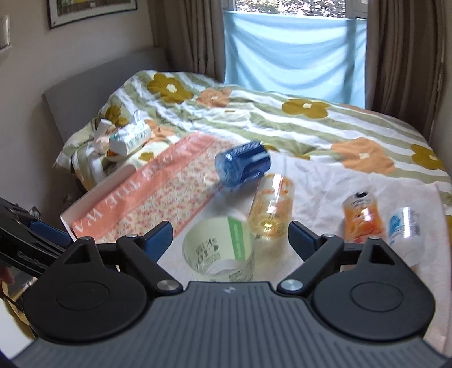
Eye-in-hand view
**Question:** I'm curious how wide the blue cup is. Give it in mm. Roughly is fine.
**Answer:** Roughly 64 mm.

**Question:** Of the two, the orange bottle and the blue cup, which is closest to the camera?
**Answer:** The orange bottle.

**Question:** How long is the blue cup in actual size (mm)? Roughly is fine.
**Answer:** Roughly 100 mm.

